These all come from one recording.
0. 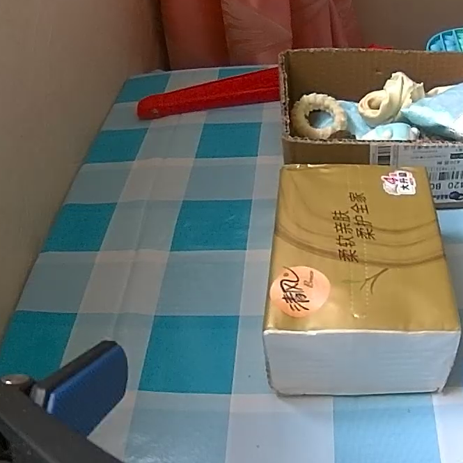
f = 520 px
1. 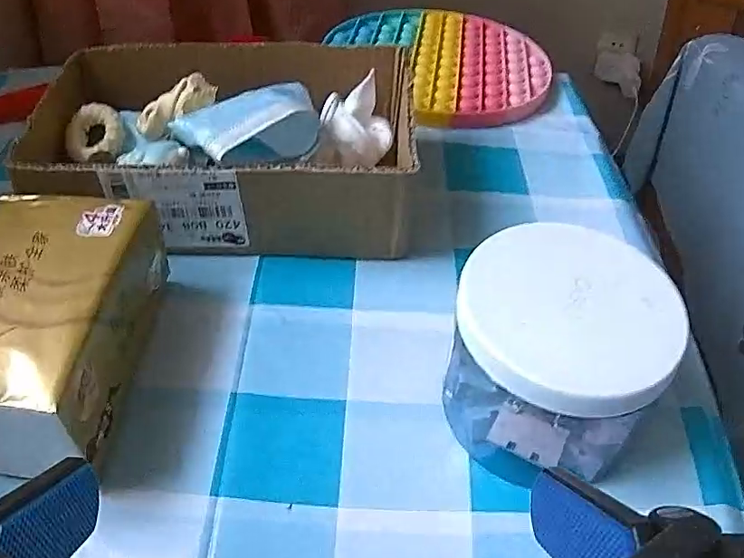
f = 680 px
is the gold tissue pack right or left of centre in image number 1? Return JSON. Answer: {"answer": "left"}
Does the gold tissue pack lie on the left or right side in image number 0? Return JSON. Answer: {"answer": "right"}
